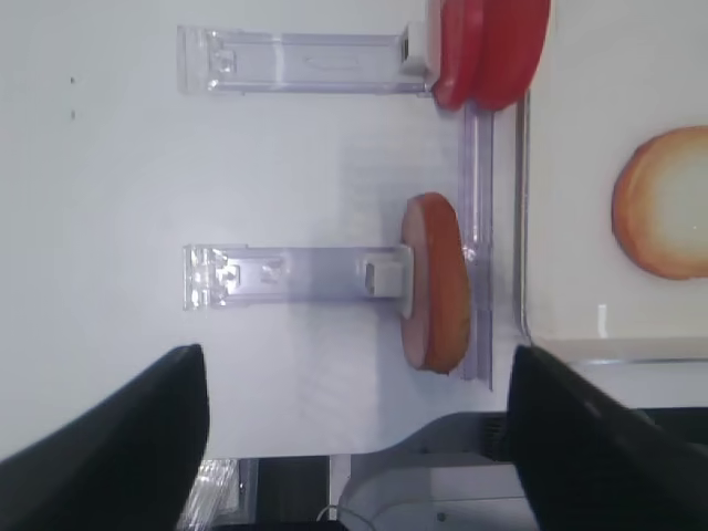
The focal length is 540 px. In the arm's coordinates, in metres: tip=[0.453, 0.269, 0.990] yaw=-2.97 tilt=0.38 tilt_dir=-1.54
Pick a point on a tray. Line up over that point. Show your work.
Tray: at (621, 77)
Spot straight below the gripper: (335, 286)
Offset right in the image ≈ 0.180 m
Offset up in the image ≈ 0.127 m
Image right, in the arm's axes = (cos(yaw), sin(yaw)) = (cos(-2.97), sin(-2.97)) = (-0.985, -0.171)
Image up, in the arm's axes = (-sin(yaw), cos(yaw)) = (0.171, -0.985)
Move = offset right × image right + offset up × image up = 0.180 × (-0.985, -0.171) + 0.127 × (0.171, -0.985) = (-0.156, -0.156) m
Target = tip + move = (0.453, 0.269) + (-0.156, -0.156) = (0.297, 0.113) m
Length of the move = √((-0.156)² + (-0.156)²) = 0.221 m
Lined up to begin with (within 0.02 m)? 0.221 ≥ 0.02, so no
